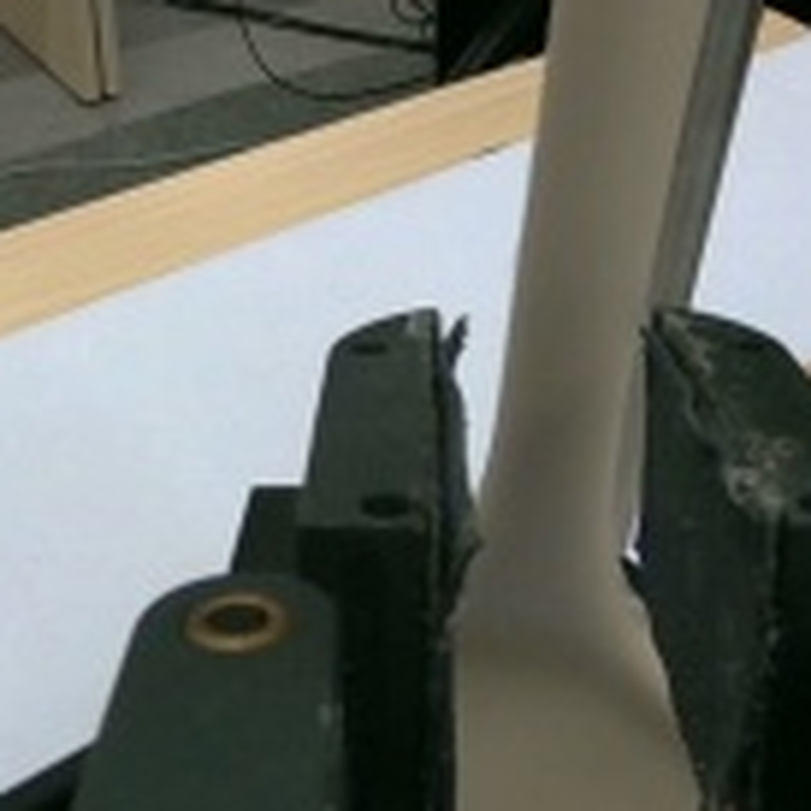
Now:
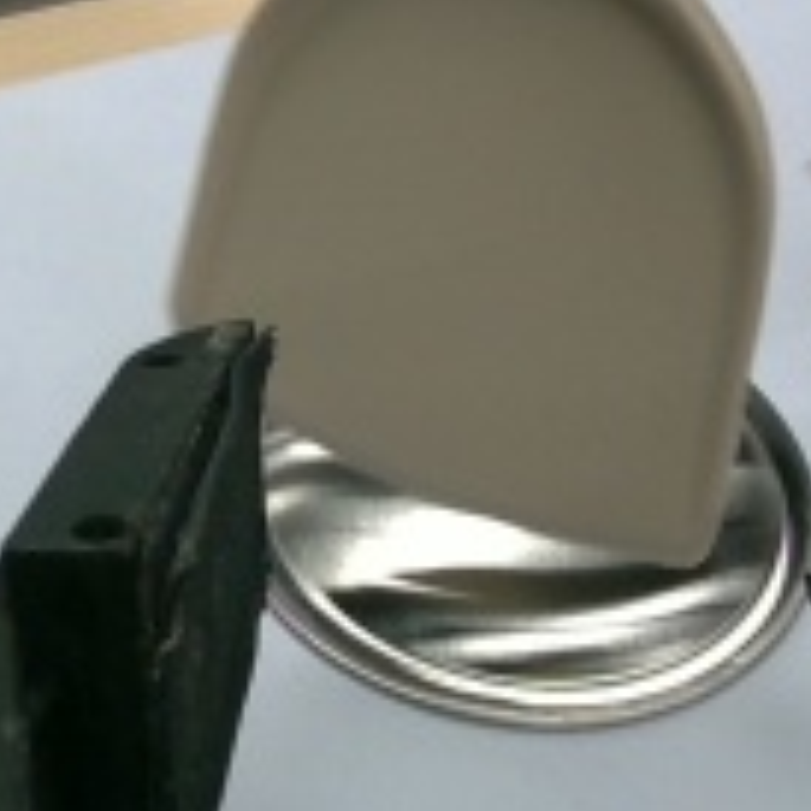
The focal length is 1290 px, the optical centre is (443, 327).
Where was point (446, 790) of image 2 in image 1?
out of view
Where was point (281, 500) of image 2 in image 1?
out of view
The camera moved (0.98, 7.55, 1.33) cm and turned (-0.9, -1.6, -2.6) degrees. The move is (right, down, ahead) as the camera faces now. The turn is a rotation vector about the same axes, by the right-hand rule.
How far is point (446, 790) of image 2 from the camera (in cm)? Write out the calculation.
In image 1: out of view, so can't triangulate
Depth ≈ 26.2 cm
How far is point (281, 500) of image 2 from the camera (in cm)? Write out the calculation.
In image 1: out of view, so can't triangulate
Depth ≈ 31.9 cm
